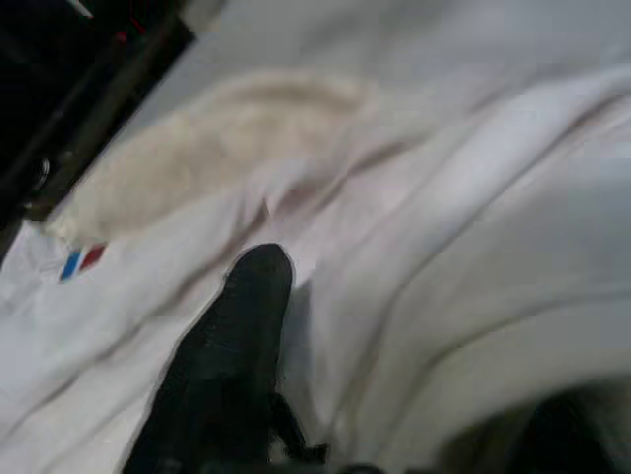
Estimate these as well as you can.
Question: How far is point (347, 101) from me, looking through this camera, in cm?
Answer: Around 20.9 cm.

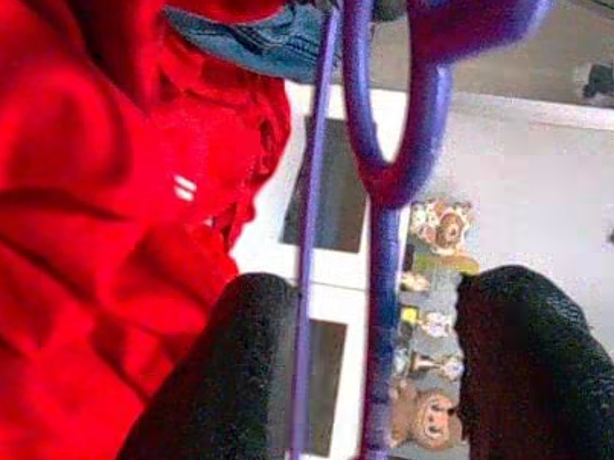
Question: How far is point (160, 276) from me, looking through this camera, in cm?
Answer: Around 19.2 cm.

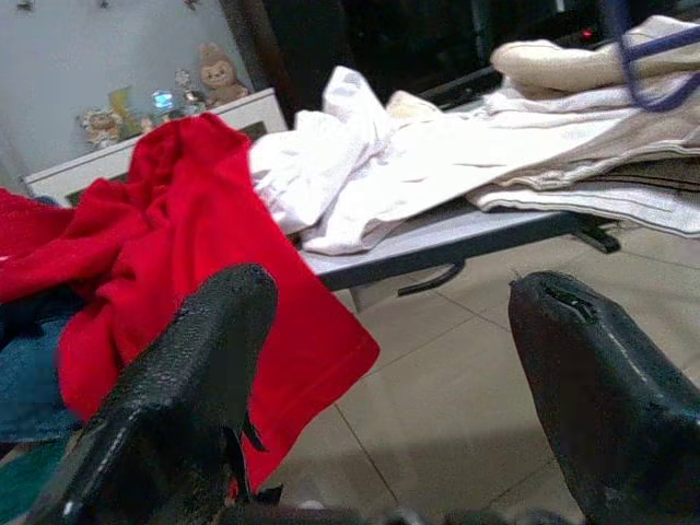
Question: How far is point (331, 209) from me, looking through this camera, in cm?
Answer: Around 39.7 cm.

